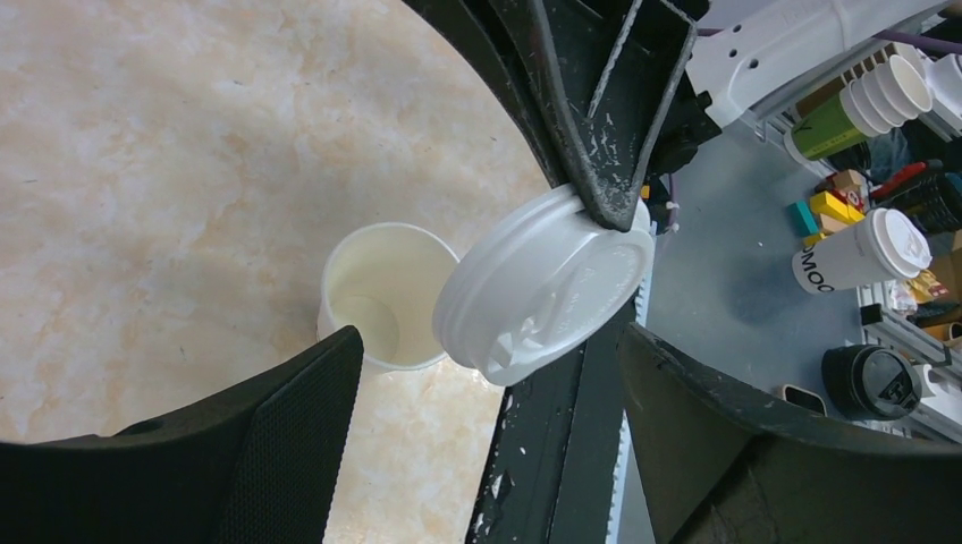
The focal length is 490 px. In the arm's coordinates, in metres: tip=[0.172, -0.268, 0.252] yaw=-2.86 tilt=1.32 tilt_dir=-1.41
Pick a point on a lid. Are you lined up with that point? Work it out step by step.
Lid: pixel (546, 278)
Spot straight below the gripper: (486, 337)
Offset right in the picture ≈ 0.010 m
Offset up in the picture ≈ 0.014 m
Picture right, in the arm's axes = (cos(yaw), sin(yaw)) = (cos(-2.86), sin(-2.86)) = (-0.961, -0.278)
Picture up, in the arm's axes = (-sin(yaw), cos(yaw)) = (0.278, -0.961)
Move = offset right × picture right + offset up × picture up = 0.010 × (-0.961, -0.278) + 0.014 × (0.278, -0.961) = (-0.006, -0.016) m
Goal = tip + move = (0.172, -0.268) + (-0.006, -0.016) = (0.166, -0.284) m
Length of the move = √((-0.006)² + (-0.016)²) = 0.017 m
Lined up (within 0.02 m)? 0.017 < 0.02, so yes
